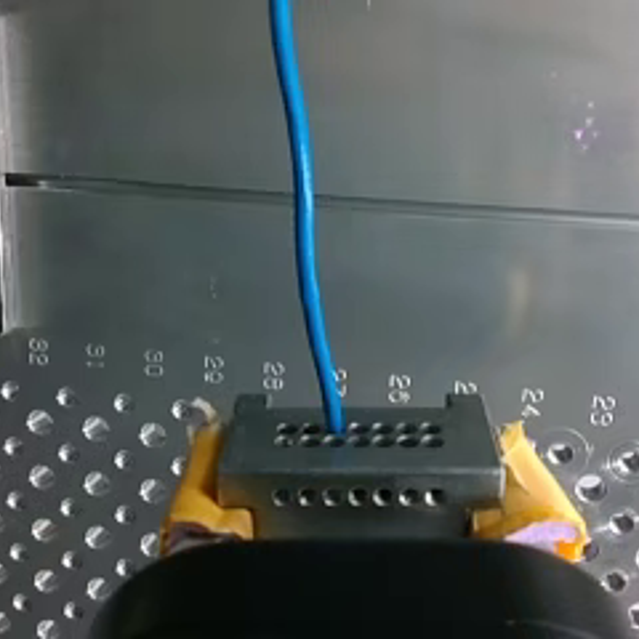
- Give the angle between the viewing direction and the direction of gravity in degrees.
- 18 degrees
